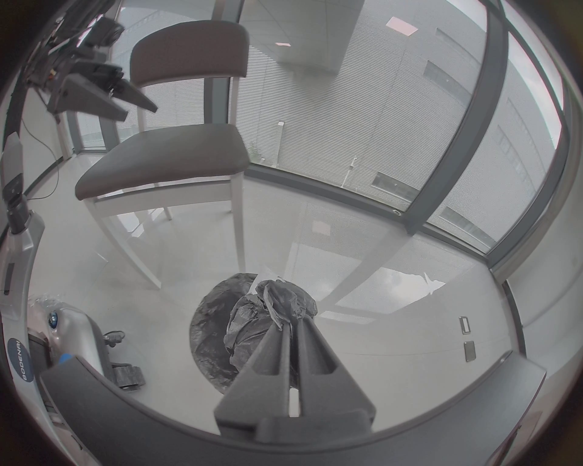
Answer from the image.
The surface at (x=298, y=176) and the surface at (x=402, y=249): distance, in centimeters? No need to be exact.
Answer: 84
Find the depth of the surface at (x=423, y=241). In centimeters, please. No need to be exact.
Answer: 99
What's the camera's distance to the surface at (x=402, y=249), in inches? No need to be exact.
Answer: 34
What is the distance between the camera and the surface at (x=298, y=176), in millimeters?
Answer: 1035
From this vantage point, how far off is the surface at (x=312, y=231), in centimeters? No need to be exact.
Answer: 81
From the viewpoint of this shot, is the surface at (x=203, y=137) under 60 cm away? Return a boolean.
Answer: True
